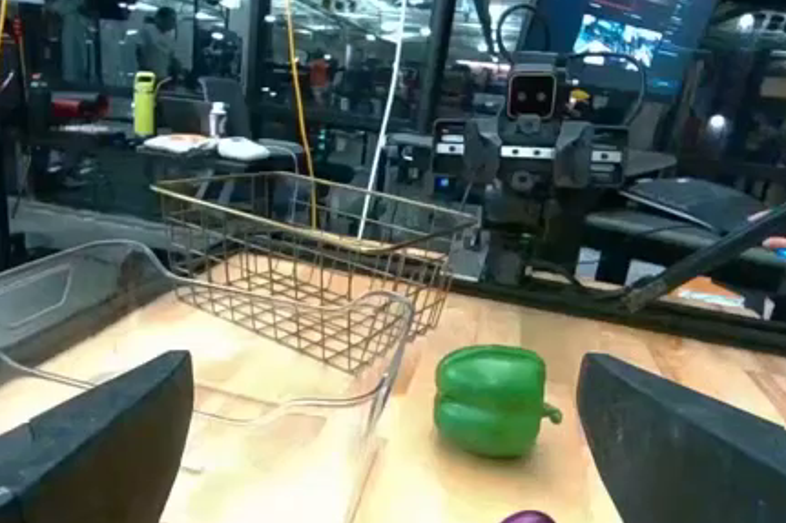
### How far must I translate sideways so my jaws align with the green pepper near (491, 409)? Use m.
Right by 0.094 m.

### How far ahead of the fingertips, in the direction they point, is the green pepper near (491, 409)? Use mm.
Roughly 253 mm.

